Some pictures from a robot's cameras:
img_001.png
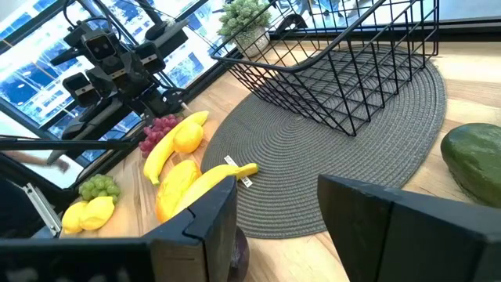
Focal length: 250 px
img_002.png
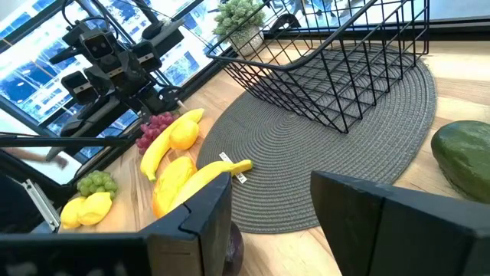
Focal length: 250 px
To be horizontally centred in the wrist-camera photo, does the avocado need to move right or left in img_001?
left
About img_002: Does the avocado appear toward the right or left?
right
